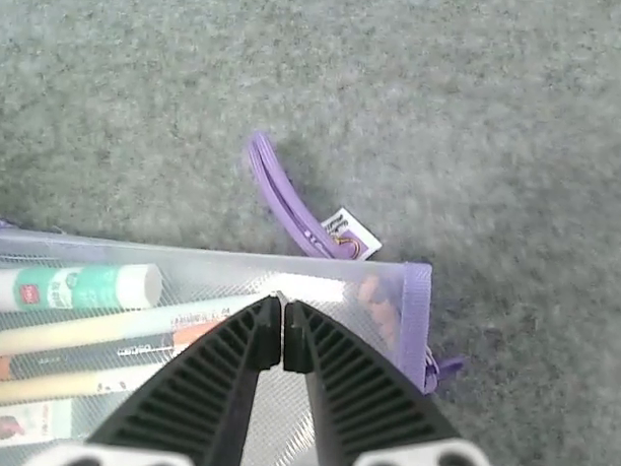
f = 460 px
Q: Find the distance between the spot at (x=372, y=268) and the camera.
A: 19.2cm
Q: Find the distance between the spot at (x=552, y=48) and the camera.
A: 24.7cm
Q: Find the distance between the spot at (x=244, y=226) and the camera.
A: 22.7cm
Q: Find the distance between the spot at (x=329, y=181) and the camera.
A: 23.2cm
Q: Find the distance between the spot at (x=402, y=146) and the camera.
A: 23.5cm
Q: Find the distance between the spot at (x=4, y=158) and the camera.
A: 25.3cm
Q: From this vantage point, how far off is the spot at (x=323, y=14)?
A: 26.9cm
